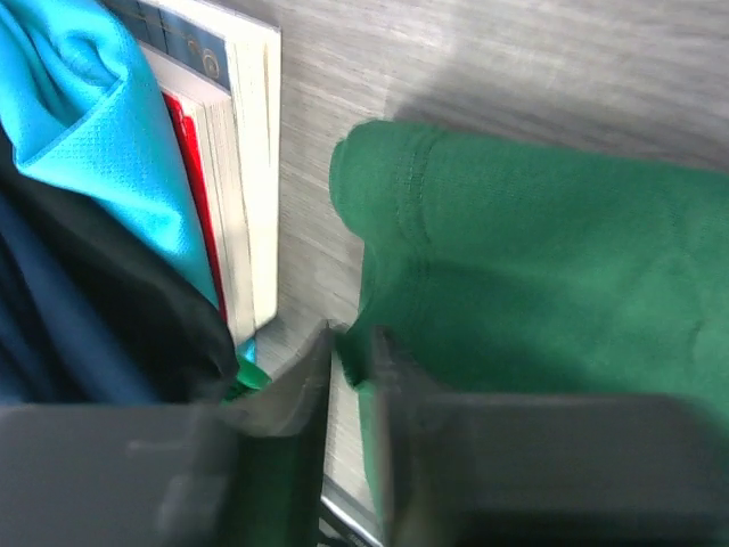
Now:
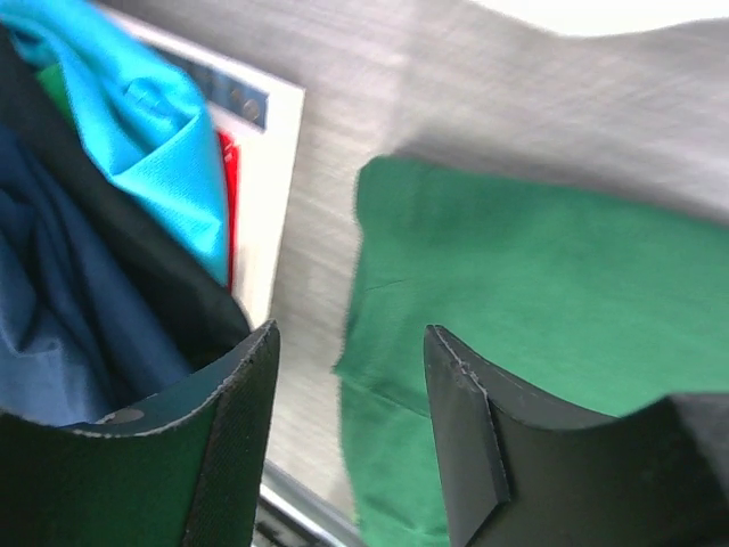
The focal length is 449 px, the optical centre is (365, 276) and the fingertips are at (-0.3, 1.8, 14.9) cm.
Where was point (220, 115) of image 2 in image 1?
[175, 74]
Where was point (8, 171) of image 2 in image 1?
out of view
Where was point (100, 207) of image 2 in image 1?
[36, 204]
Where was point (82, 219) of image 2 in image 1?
[17, 220]
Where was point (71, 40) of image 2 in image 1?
out of view
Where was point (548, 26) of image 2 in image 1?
out of view
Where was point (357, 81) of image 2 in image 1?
[345, 12]
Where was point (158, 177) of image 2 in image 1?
[88, 161]
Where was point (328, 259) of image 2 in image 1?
[333, 247]
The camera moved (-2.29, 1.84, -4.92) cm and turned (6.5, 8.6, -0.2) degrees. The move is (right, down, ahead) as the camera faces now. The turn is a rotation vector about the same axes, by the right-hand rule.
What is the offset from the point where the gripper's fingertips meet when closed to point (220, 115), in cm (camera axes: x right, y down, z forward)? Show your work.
Match in image 1: (175, 74)
Lens distortion: small
Without the rotation = (175, 74) rotated by (-6.5, -8.6, 0.2) degrees = (101, 119)
Parallax in x = 101 - 220 = -119 px
Pixels from centre = 101 - 365 = -264 px
Depth = (focal length * move right - pixels from centre * move ahead) / parallax = (449 * (-2.29) - (-264) * (-4.92)) / (-119) = (-1028.21 - 1298.88) / (-119) = -2327.09 / (-119) = 19.6 cm
Right of the camera = (x - centre x) * depth / focal length = (220 - 365) * 19.6 / 449 = -6.3 cm
Down from the camera = (y - centre y) * depth / focal length = (115 - 276) * 19.6 / 449 = -7.0 cm
Offset = (right, down, depth) - fingertips = (-6.3, -7.0, 19.6) - (-0.3, 1.8, 14.9) = (-6.0, -8.8, 4.7) cm
If I closed now, would that point be between the fingertips? no
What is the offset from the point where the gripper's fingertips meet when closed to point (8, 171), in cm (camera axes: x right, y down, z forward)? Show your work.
Match in image 1: out of view, so can't triangulate
Depth by eye ~ 16.0 cm
Right of the camera ~ -12.9 cm
Down from the camera ~ -3.8 cm
Offset = (right, down, depth) - fingertips = (-12.9, -3.8, 16.0) - (-0.3, 1.8, 14.9) = (-12.6, -5.6, 1.1) cm
If I closed now, would that point be between the fingertips? no
